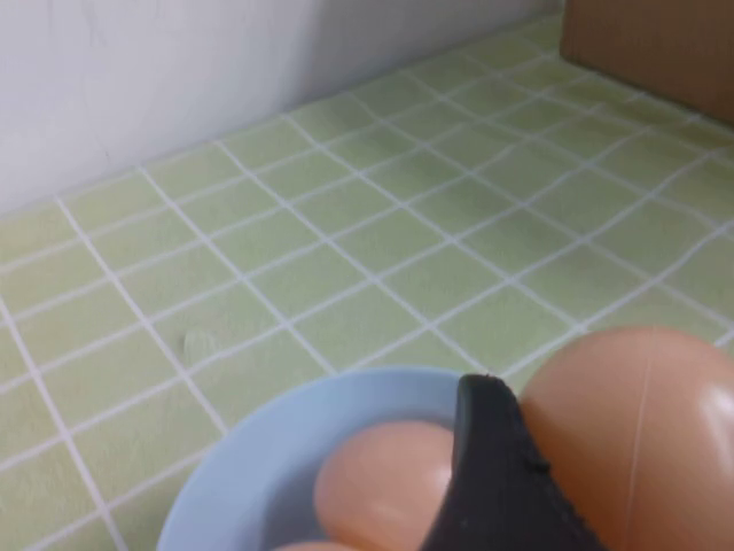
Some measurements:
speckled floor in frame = no
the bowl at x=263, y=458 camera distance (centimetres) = 24
